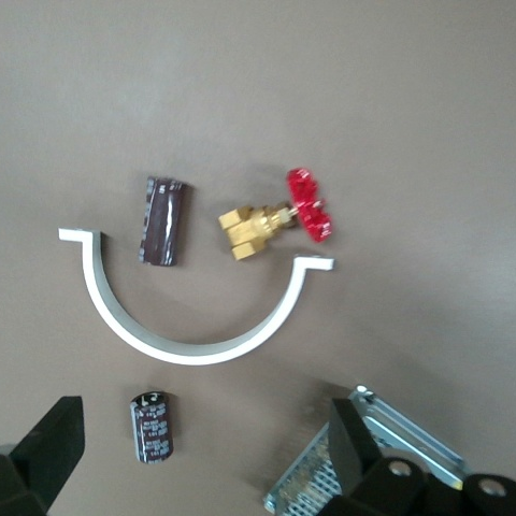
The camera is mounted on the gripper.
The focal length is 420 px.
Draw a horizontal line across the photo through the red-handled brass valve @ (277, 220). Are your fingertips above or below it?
below
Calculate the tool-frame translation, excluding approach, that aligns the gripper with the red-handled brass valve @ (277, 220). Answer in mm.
right: 41; up: 80
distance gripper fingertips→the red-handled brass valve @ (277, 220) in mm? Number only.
157
